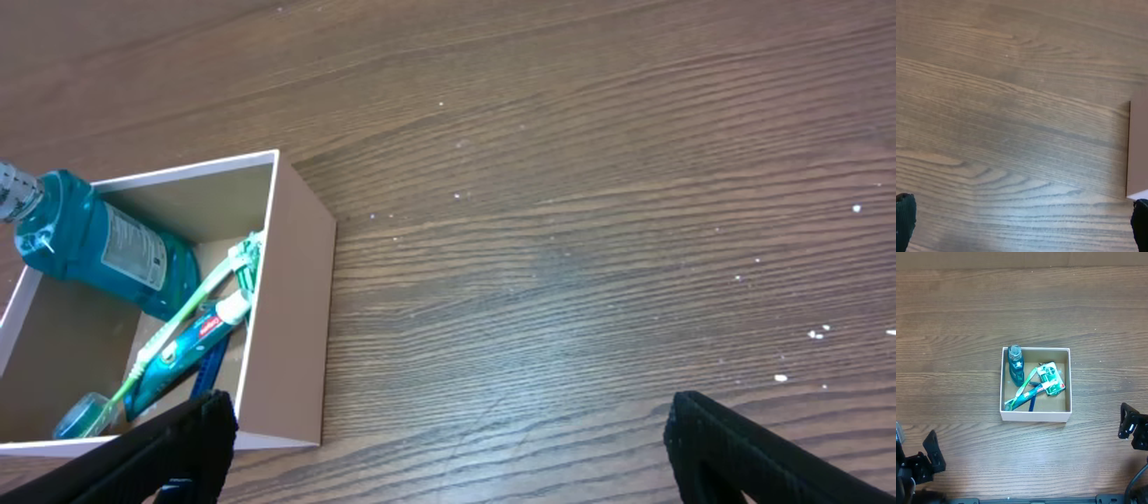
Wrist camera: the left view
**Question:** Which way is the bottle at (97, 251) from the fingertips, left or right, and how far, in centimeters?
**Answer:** left 24.1 centimeters

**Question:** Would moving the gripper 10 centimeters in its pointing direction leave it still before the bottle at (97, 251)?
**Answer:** yes

